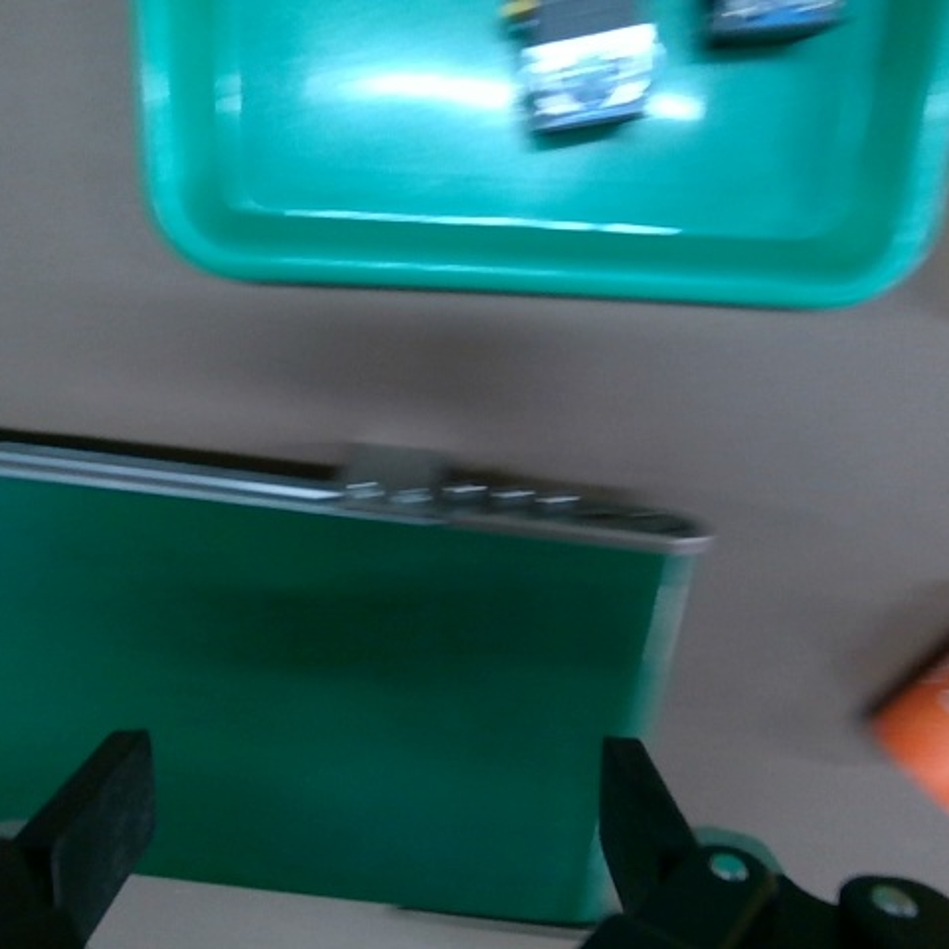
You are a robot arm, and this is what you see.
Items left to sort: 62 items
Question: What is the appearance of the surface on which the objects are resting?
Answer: The objects are resting on a plain, greyish surface.

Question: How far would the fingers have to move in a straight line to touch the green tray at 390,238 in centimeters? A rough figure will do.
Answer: 17 cm

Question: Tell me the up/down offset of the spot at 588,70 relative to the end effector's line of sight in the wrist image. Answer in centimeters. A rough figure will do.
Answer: Up: 17 cm

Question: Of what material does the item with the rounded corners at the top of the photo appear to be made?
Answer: It appears to be made of glossy plastic.

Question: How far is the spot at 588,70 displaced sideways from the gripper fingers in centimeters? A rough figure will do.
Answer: Right: 6 cm

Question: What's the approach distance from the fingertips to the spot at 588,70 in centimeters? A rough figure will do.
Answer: 8 cm

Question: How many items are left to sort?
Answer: There are 62 items left to sort.

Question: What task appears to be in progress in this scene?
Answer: A gripper appears to be positioned over a flat green object with a metallic edge, possibly in order to handle it, although the exact task is not certain.

